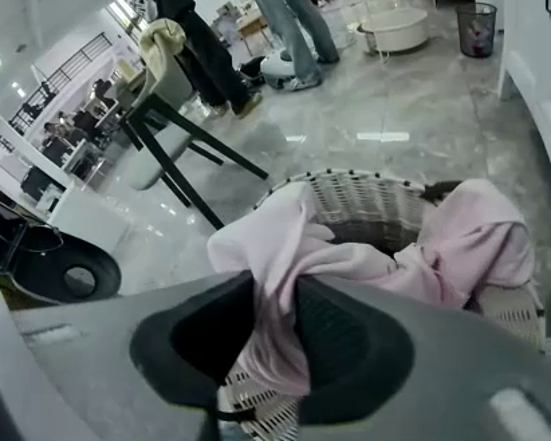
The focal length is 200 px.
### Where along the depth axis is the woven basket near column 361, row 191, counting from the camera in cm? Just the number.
30.9

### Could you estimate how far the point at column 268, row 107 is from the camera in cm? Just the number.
132.7

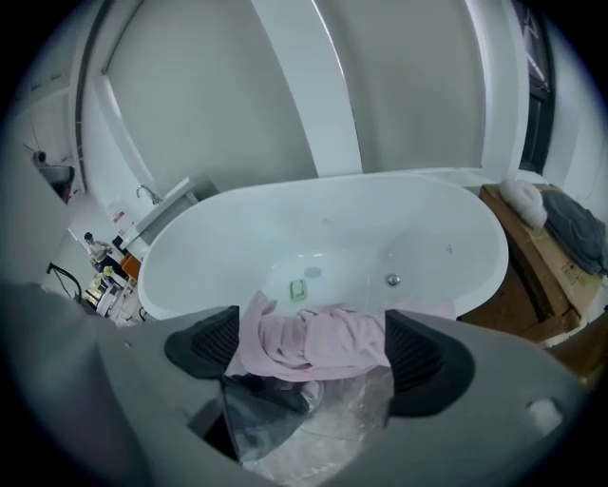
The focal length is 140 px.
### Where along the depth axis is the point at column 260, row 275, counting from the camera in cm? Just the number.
87.5

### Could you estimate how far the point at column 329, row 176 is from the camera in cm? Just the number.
66.6

